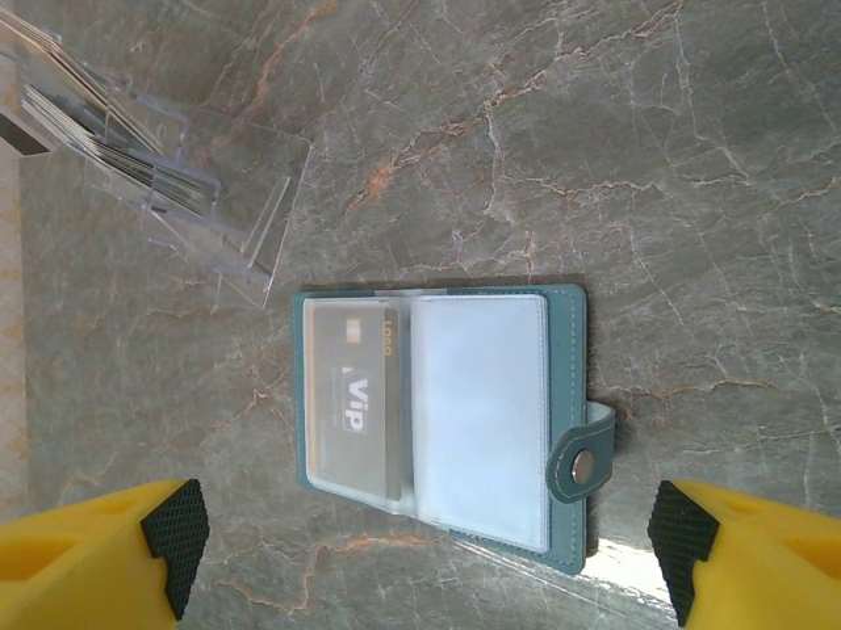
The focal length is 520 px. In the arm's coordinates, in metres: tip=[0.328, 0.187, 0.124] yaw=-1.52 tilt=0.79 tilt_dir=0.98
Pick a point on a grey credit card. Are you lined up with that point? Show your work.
Grey credit card: at (351, 341)
Going straight down, the gripper lands at: (612, 414)
Offset right in the picture ≈ -0.119 m
Offset up in the picture ≈ 0.019 m
Picture right, in the arm's axes = (cos(yaw), sin(yaw)) = (cos(-1.52), sin(-1.52)) = (0.051, -0.999)
Picture up, in the arm's axes = (-sin(yaw), cos(yaw)) = (0.999, 0.051)
Move = offset right * picture right + offset up * picture up = -0.119 * (0.051, -0.999) + 0.019 * (0.999, 0.051) = (0.013, 0.120) m
Goal = tip + move = (0.328, 0.187) + (0.013, 0.120) = (0.341, 0.307) m
Length of the move = sqrt(0.013^2 + 0.120^2) = 0.121 m
Lined up (within 0.02 m)? 0.121 >= 0.02, so no
